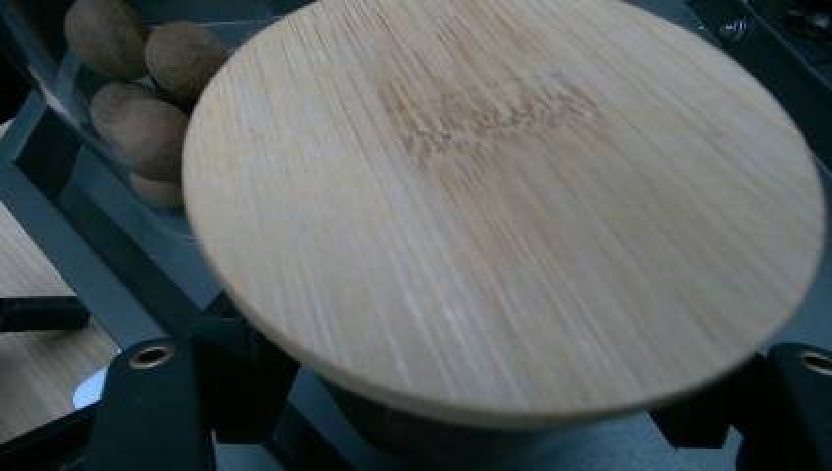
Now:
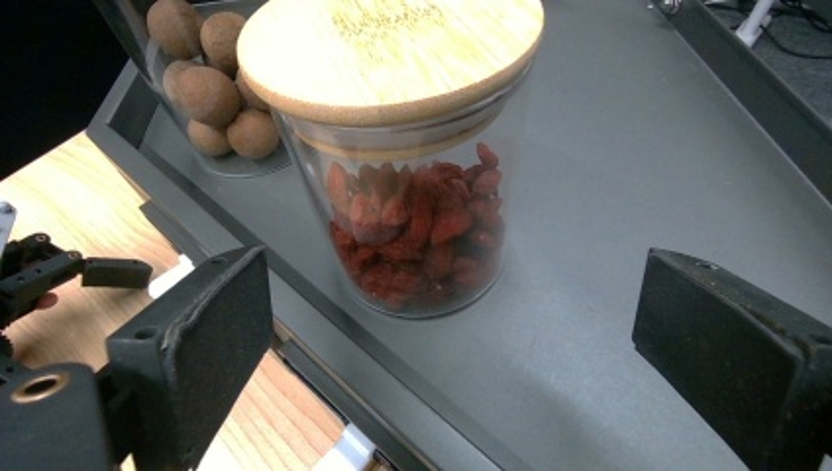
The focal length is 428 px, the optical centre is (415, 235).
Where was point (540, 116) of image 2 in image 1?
hidden
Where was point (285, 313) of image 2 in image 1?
out of view
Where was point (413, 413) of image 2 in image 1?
out of view
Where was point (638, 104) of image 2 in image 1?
hidden
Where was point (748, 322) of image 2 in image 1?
on the gripper
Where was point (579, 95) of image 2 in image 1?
hidden
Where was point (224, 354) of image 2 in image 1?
on the gripper
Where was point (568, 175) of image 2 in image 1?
hidden
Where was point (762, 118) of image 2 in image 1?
out of view
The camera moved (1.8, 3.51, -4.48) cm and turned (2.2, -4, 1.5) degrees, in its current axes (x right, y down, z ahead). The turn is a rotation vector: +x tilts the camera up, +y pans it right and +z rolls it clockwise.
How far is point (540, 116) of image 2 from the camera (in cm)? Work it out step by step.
Same point in image 1: hidden, so can't triangulate
Depth: about 19.9 cm
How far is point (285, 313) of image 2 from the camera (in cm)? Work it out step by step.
Same point in image 1: out of view, so can't triangulate
Depth: about 12.7 cm
